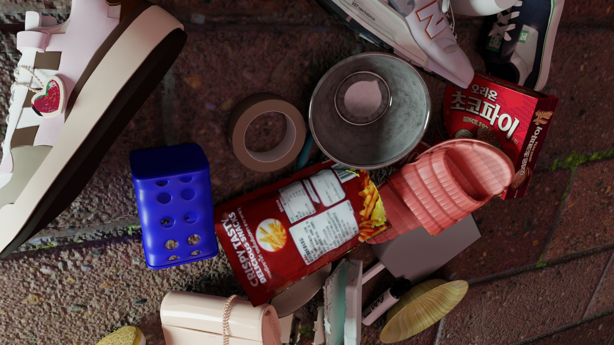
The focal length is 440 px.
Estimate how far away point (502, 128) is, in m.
0.58
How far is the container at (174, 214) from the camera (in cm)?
50.6
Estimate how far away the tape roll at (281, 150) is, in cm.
54.2
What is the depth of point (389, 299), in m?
0.74
